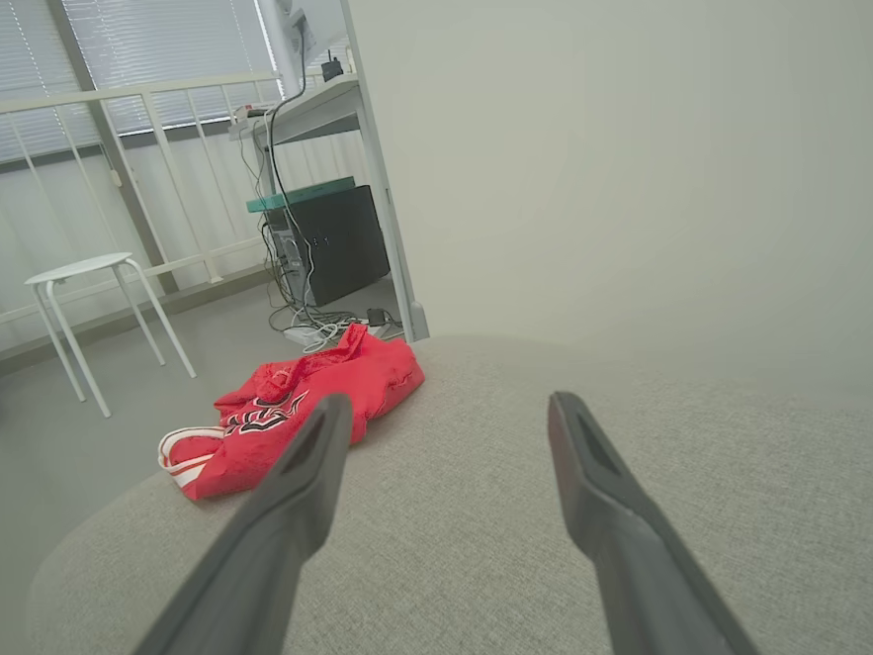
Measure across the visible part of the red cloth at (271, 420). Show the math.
True span ≈ 22.4 cm
Edge pixels: (164, 468), (414, 357)
Apparent span = sqrt((414 - 164)^2 + (468 - 357)^2) = 274 px
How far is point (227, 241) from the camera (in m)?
2.883
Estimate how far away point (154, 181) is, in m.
2.579
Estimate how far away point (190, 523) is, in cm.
34.9
